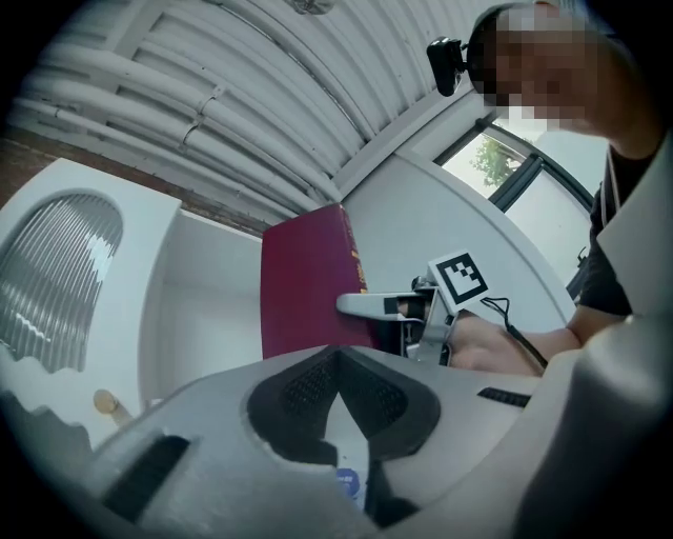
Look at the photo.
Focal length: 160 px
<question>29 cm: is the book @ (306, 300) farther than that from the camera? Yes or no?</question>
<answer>No</answer>
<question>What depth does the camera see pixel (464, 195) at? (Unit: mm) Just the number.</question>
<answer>770</answer>
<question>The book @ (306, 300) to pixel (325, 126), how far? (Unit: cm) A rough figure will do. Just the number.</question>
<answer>135</answer>
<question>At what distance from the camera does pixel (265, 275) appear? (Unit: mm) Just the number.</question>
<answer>261</answer>
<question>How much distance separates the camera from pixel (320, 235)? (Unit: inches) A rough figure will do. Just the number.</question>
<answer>10</answer>
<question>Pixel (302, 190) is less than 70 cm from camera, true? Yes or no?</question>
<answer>No</answer>
